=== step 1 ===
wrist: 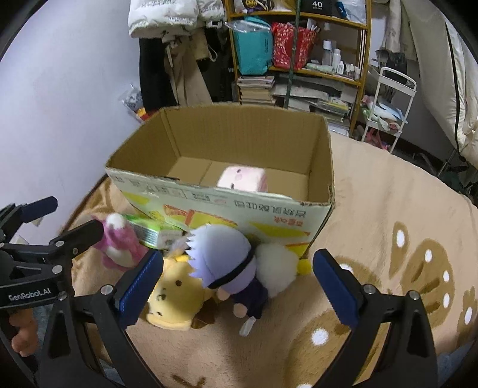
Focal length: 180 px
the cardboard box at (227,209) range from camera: 0.157 meters
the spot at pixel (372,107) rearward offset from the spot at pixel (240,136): 0.325 meters
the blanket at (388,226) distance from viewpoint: 0.214 meters
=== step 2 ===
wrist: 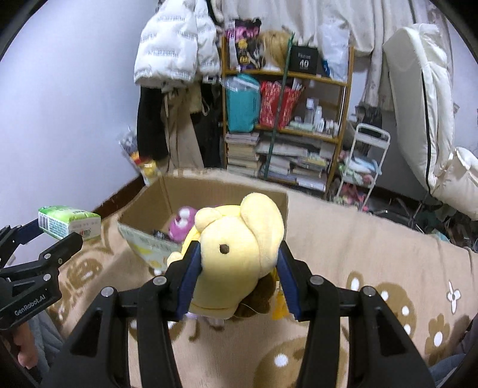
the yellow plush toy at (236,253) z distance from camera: 0.106 meters
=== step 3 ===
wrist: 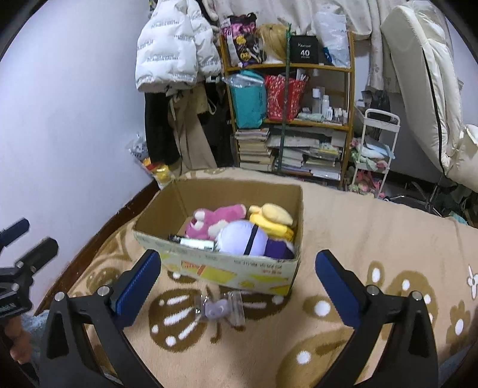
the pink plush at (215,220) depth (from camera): 0.321 meters
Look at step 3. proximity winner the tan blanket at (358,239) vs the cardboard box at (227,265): the cardboard box
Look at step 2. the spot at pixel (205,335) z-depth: 0.214 meters
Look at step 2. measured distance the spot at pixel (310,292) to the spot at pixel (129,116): 1.301 meters
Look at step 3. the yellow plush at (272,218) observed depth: 0.252 meters
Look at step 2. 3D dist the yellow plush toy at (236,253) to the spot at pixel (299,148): 1.051 meters
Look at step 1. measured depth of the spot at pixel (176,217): 0.209 meters
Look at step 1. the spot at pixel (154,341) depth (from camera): 0.158 meters
